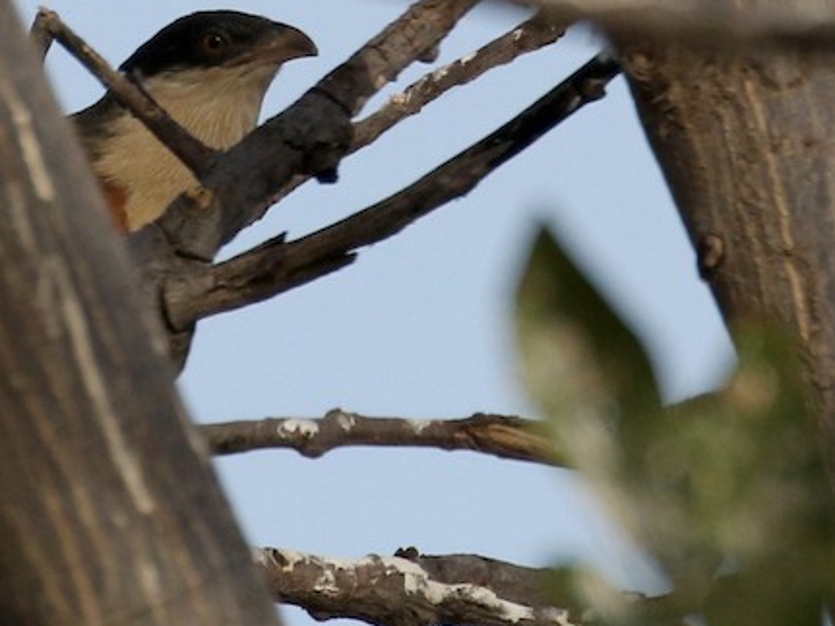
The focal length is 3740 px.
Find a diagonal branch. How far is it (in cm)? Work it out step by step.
Pixel: (382, 212)
Edges: (173, 324), (615, 72)
Apparent size = sqrt((615 - 173)^2 + (324 - 72)^2) = 509 px
Real size: about 19.6 cm
Depth = focal length * real size / apparent size = 3740 * 19.6 / 509 = 144.0 cm
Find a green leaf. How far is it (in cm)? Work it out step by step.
Pixel: (586, 371)
Edges: (537, 233), (632, 516)
Apparent size = sqrt((632 - 537)^2 + (516 - 233)^2) = 299 px
Real size: about 7.4 cm
Depth = focal length * real size / apparent size = 3740 * 7.4 / 299 = 92.6 cm
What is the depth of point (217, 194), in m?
1.51
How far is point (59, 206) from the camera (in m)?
1.06
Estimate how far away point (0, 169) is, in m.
1.05
